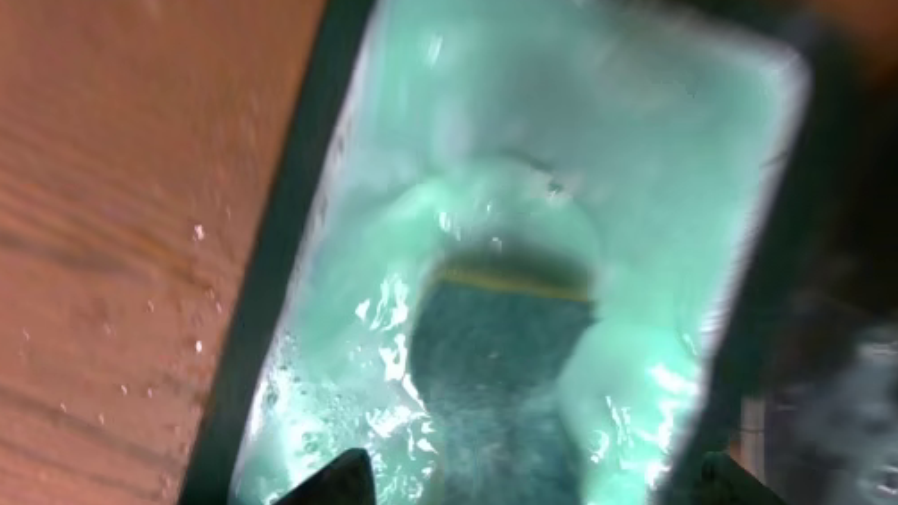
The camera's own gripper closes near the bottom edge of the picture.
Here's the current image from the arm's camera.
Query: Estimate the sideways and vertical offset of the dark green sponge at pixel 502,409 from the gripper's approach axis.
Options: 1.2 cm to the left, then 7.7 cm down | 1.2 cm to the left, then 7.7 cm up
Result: 1.2 cm to the left, then 7.7 cm down
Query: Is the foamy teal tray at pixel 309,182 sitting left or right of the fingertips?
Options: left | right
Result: left
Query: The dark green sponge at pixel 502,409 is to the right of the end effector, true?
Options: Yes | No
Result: No
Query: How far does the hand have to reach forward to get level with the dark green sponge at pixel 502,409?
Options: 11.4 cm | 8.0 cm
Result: 11.4 cm
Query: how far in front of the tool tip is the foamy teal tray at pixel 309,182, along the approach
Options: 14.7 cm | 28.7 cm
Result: 14.7 cm
